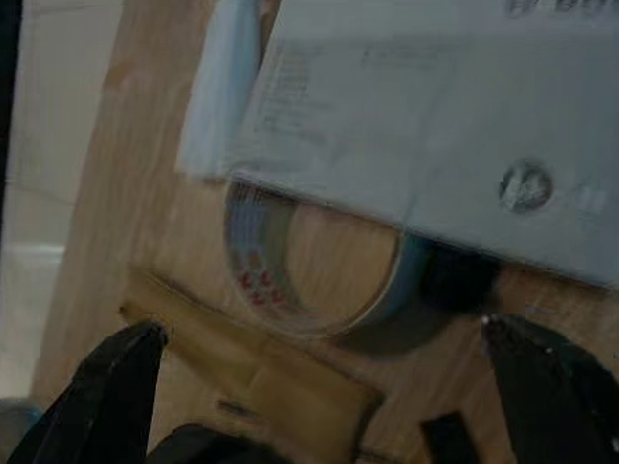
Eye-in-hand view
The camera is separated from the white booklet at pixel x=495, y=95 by 171 millimeters.
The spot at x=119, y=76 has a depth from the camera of 344 millimeters.
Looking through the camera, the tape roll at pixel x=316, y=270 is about 252 millimeters away.
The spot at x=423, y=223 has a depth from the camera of 178 millimeters.
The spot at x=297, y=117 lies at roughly 222 millimeters from the camera.
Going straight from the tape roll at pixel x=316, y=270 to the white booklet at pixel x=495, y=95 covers 112 millimeters.
